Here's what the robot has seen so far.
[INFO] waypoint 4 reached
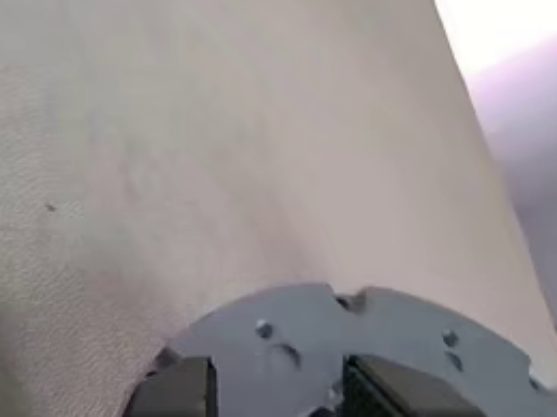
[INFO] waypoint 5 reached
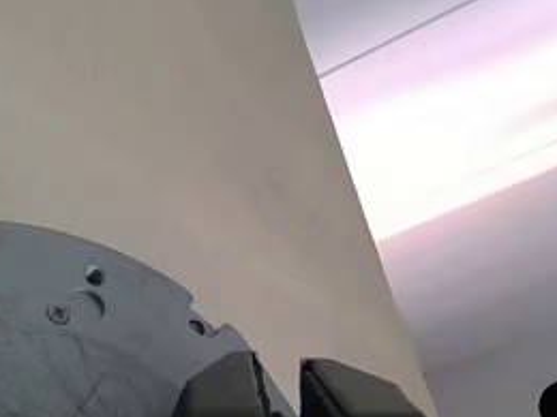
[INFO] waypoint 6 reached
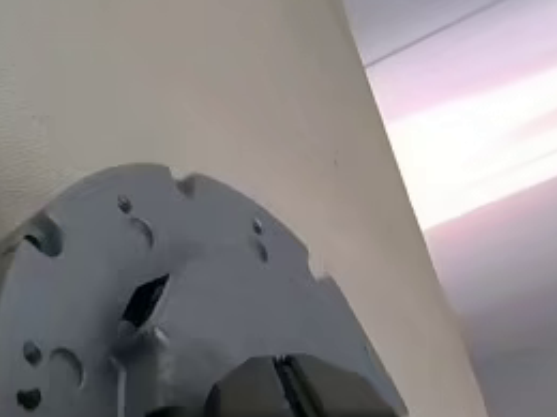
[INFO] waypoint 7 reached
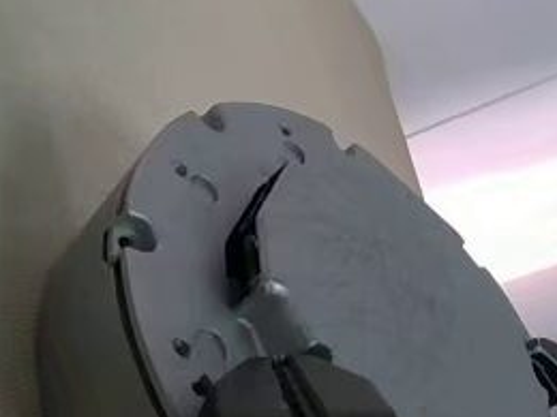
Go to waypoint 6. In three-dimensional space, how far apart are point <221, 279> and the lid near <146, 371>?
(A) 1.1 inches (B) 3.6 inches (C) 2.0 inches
(A) 1.1 inches
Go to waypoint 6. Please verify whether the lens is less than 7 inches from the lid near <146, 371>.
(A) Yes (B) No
(A) Yes
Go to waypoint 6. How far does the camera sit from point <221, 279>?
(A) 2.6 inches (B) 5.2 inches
(B) 5.2 inches
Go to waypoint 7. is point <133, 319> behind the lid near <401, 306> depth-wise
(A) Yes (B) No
(B) No
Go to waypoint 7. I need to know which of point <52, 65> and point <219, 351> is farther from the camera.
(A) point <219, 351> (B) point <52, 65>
(B) point <52, 65>
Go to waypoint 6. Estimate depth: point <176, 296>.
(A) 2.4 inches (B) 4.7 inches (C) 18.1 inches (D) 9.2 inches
(B) 4.7 inches
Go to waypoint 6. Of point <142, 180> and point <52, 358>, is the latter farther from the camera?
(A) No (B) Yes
(A) No
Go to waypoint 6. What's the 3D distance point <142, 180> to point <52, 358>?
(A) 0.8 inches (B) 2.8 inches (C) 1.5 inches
(C) 1.5 inches
